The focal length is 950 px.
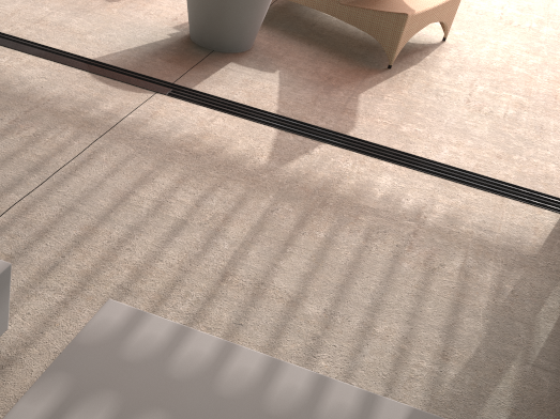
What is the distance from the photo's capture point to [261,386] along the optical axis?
6.71ft

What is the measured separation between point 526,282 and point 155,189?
1255 millimetres

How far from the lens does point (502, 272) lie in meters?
3.13

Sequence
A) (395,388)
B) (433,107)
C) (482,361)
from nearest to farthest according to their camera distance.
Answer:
(395,388) → (482,361) → (433,107)

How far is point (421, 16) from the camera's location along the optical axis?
182 inches

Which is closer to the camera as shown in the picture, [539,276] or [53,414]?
[53,414]

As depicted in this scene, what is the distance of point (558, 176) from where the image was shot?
3.90 m

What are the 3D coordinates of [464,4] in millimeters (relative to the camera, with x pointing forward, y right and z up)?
(5832, 1132, 1263)

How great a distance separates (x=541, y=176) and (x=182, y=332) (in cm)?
217

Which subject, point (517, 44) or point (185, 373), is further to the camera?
point (517, 44)

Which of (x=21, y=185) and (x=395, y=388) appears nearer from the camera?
(x=395, y=388)

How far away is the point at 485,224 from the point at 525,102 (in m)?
1.38

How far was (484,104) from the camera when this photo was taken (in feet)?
14.6

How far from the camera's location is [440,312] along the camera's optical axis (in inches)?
113

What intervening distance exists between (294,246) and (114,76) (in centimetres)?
134

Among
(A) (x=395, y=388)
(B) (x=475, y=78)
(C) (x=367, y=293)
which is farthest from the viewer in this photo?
(B) (x=475, y=78)

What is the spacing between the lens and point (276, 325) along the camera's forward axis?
2.66 metres

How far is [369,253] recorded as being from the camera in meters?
3.08

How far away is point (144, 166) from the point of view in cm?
331

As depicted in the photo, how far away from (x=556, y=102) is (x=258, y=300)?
2.49 meters

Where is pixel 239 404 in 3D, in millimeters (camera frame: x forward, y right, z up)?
(1986, -85, -408)

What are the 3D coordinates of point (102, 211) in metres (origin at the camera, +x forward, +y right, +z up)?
(3.01, -0.57, 0.00)

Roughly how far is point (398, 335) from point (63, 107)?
5.37ft
